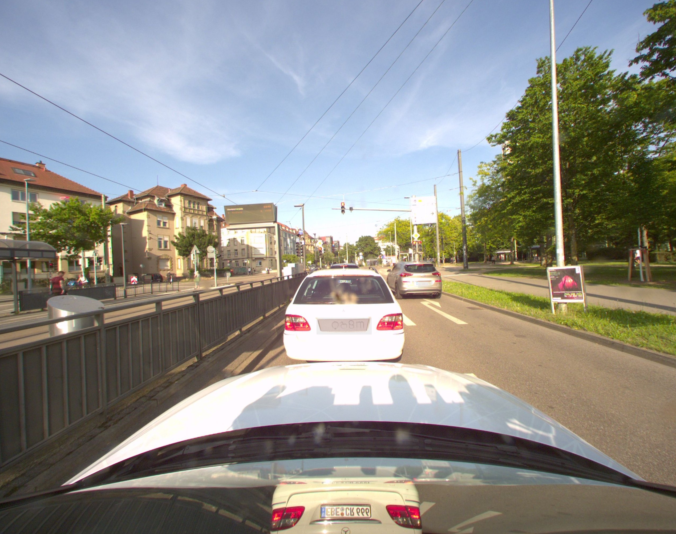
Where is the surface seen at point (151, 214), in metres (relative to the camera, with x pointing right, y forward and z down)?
(-32.18, 45.46, -9.00)

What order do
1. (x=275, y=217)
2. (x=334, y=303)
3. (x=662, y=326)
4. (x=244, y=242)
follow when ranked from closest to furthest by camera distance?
(x=334, y=303) < (x=662, y=326) < (x=275, y=217) < (x=244, y=242)

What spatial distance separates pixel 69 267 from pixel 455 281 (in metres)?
46.6

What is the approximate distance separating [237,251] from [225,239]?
6.19 metres

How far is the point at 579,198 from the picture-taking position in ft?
44.0

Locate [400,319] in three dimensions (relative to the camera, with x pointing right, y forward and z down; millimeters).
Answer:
(874, 3611, 728)

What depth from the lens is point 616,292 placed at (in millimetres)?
8378

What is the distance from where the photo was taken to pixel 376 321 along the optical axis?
11.1 ft

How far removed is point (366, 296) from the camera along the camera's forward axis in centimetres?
370

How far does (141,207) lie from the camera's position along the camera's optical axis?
44.7 metres

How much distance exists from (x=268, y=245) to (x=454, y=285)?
70.0 metres

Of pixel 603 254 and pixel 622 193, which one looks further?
pixel 603 254

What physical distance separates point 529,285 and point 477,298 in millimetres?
4426

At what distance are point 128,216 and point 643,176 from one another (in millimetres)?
61812

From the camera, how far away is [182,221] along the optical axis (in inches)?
1893

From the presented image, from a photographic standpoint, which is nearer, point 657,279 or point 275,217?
point 275,217

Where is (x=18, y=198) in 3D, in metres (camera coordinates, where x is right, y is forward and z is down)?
(-40.74, 33.96, -8.69)

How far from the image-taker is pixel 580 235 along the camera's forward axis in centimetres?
1522

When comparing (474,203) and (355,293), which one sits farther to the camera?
(474,203)

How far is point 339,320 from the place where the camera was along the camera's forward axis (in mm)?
3443

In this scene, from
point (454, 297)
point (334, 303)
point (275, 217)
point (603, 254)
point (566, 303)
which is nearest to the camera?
point (334, 303)

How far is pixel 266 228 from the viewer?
8792mm

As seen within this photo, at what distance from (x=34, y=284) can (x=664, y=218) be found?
168ft
